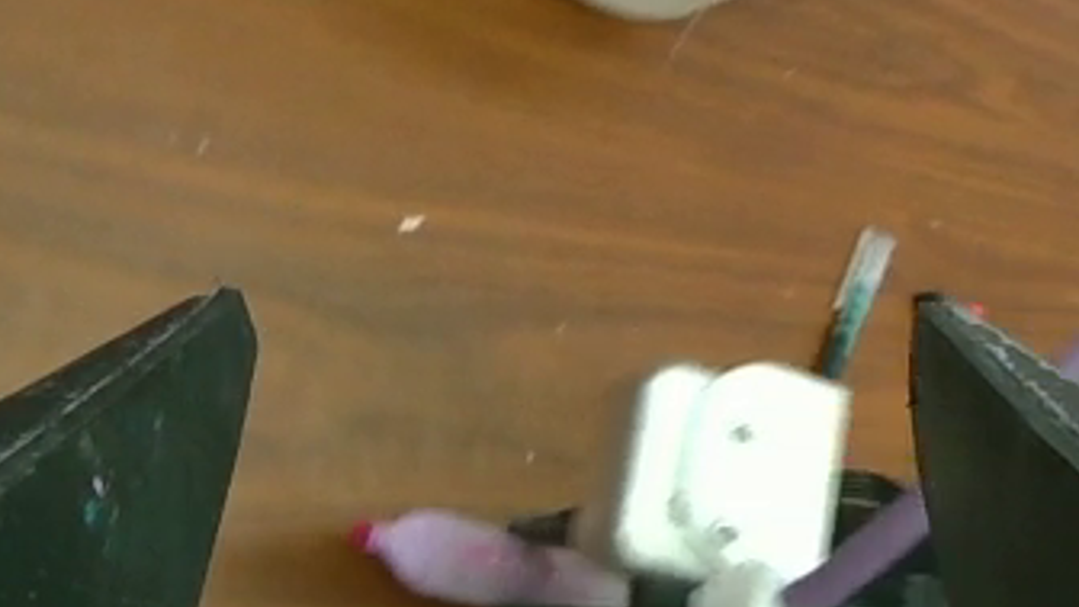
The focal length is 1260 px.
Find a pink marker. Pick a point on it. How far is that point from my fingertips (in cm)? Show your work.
Where the fingertips would meet: pixel (574, 339), depth ~ 14.8 cm
Pink marker: pixel (447, 557), depth ~ 37.5 cm
Ahead = object depth - fingertip depth = 37.5 - 14.8 = 22.7 cm
Right of the fingertips ~ -5.1 cm
Down from the fingertips ~ 10.3 cm
Total distance = sqrt(ahead**2 + right**2 + down**2) = sqrt(22.7**2 + (-5.1)**2 + 10.3**2) = 25.4 cm
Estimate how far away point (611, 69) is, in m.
0.495
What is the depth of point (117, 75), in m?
0.374
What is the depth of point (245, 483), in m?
0.362
